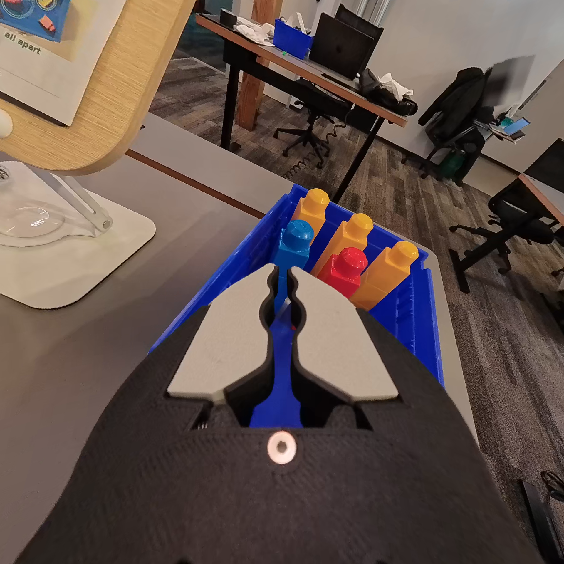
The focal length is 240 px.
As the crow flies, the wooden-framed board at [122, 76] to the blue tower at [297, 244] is 159 millimetres.
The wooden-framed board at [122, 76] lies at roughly 137 millimetres from the camera.
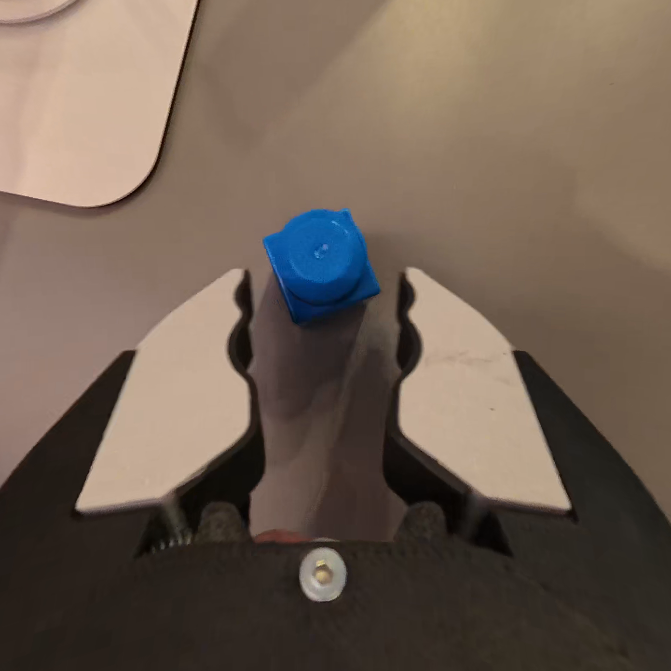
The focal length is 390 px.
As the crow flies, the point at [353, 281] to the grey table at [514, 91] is 134 millimetres.
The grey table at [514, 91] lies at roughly 168 millimetres from the camera.
